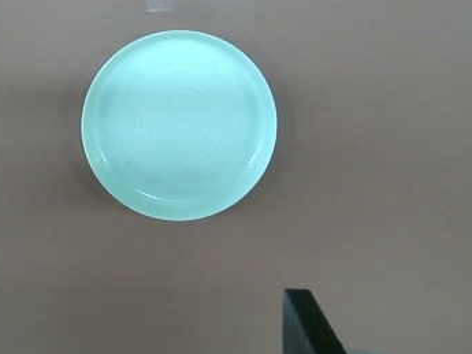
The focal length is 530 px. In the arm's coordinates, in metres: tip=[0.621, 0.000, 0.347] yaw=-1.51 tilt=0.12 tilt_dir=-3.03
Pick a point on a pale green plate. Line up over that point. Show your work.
Pale green plate: at (178, 126)
Spot straight below the gripper: (147, 91)
Gap right in the image ≈ 0.029 m
Gap up in the image ≈ -0.035 m
Image right, in the arm's axes = (cos(yaw), sin(yaw)) = (cos(-1.51), sin(-1.51)) = (0.061, -0.998)
Image up, in the arm's axes = (-sin(yaw), cos(yaw)) = (0.998, 0.061)
Move = gap right × image right + gap up × image up = 0.029 × (0.061, -0.998) + (-0.035) × (0.998, 0.061) = (-0.033, -0.031) m
Target = tip + move = (0.621, 0.000) + (-0.033, -0.031) = (0.588, -0.031) m
Length of the move = √((-0.033)² + (-0.031)²) = 0.045 m
Lined up before the move (within 0.02 m)? 0.045 ≥ 0.02, so no
